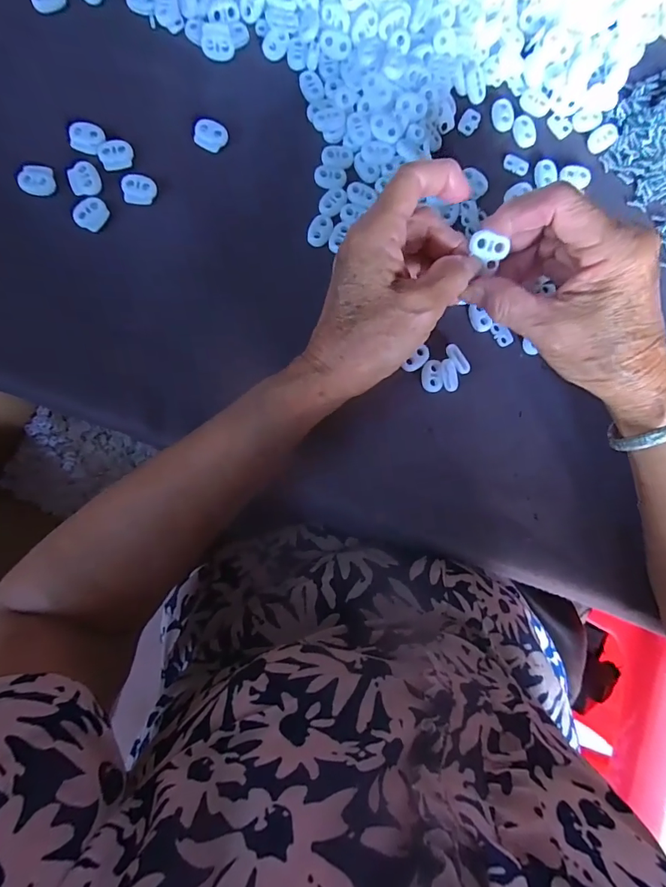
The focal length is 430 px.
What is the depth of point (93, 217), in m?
0.28
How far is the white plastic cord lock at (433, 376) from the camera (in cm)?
29.7
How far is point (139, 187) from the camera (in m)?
0.29
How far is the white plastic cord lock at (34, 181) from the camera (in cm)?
28.5
